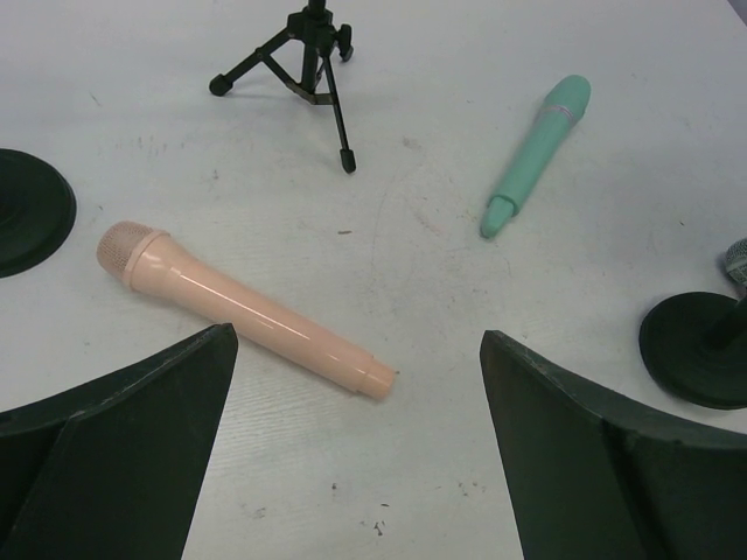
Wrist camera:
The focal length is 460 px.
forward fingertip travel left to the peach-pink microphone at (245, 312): 4 in.
